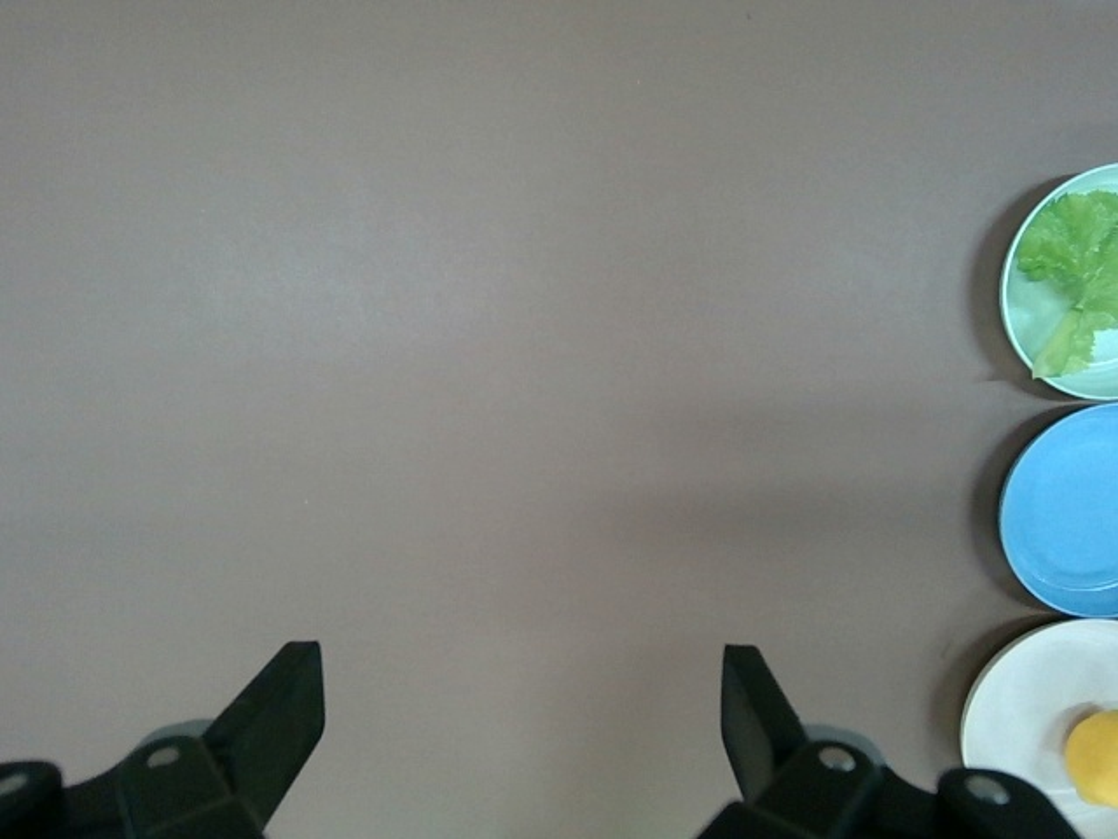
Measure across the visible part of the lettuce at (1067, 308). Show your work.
Physical span ≈ 15.0 cm
Edge pixels: (1067, 194), (1067, 373)
Span in pixels = 373 − 194 = 179 px
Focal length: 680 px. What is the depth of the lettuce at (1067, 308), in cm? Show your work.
Distance from the camera = focal length × physical span / span in pixels = 680 × 15.0 / 179 = 57.0 cm
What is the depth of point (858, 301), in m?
0.60
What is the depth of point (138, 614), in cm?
63.3
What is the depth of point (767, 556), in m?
0.63
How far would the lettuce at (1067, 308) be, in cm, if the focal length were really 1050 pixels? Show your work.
Distance from the camera = focal length × physical span / span in pixels = 1050 × 15.0 / 179 = 88.0 cm
